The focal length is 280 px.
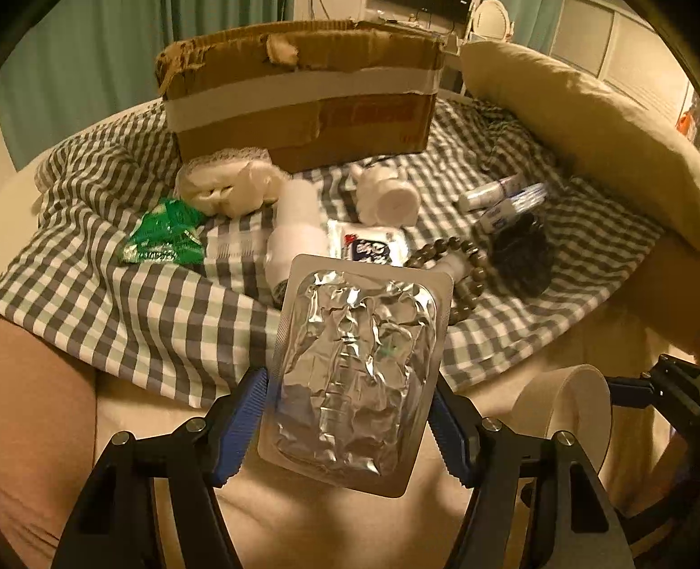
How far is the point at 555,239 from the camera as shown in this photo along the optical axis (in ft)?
0.776

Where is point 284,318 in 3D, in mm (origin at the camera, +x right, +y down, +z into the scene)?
(-27, 14, 111)

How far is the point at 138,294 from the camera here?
134mm

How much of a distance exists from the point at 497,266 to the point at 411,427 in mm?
183

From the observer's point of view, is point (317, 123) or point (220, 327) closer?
point (220, 327)

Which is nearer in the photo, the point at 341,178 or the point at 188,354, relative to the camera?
the point at 188,354

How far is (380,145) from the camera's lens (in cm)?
27.5

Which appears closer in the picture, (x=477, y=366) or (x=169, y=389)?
(x=169, y=389)

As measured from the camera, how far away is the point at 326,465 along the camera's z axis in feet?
0.300

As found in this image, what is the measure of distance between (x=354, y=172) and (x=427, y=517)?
10.63 inches

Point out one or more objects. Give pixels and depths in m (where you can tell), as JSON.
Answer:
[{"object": "checked cloth", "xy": [142, 314], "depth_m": 0.131}, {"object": "cardboard box", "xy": [304, 108], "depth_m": 0.197}, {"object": "pillow", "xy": [591, 139]}, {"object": "white bottle", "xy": [292, 234], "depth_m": 0.166}]

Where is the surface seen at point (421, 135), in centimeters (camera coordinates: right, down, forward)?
(8.5, -17.5, 28.4)

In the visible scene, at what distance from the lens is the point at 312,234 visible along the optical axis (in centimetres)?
16.9

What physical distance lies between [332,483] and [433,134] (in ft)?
1.372

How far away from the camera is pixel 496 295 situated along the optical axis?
0.204m

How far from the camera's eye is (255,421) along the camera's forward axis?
0.090m

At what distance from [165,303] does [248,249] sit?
0.253 ft

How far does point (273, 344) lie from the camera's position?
141 millimetres
